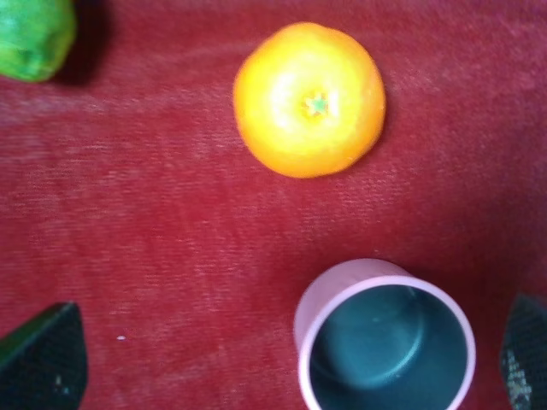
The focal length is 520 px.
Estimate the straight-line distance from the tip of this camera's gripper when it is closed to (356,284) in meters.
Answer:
0.129

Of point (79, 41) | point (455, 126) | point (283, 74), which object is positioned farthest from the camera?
point (455, 126)

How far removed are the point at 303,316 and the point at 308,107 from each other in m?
0.111

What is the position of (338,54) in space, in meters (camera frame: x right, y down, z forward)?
(0.027, -0.070, 0.237)

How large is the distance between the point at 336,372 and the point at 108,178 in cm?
17.1

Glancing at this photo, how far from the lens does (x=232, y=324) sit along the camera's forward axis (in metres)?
0.301

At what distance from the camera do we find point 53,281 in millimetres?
288

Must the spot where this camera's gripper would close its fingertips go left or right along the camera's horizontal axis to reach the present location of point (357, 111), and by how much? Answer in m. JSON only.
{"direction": "right", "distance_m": 0.033}

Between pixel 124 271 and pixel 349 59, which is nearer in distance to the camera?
pixel 349 59

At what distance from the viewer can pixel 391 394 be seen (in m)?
0.298

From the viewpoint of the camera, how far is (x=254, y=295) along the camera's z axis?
0.301m

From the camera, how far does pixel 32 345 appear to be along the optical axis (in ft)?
0.319

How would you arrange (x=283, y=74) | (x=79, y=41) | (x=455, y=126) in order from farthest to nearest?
(x=455, y=126) > (x=79, y=41) > (x=283, y=74)

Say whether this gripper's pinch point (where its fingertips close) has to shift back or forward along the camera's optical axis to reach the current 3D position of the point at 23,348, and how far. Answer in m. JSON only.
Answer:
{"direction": "back", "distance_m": 0.028}

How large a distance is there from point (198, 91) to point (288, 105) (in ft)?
0.229

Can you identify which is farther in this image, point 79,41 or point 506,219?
point 506,219

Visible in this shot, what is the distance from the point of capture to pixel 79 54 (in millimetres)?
275

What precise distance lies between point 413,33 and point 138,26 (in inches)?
5.88

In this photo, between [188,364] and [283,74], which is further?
[188,364]

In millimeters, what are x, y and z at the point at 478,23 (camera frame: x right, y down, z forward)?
(112, -104, 293)

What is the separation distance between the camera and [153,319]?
297mm

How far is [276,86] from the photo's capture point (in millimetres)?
236

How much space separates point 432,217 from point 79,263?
203 mm

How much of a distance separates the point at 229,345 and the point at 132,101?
0.486 ft

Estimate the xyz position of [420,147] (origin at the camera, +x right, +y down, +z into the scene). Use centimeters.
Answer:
(8.1, -3.5, 29.9)

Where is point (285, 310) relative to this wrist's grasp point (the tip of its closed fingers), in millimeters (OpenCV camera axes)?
(0, 30, 180)

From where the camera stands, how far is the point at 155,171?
28.7cm
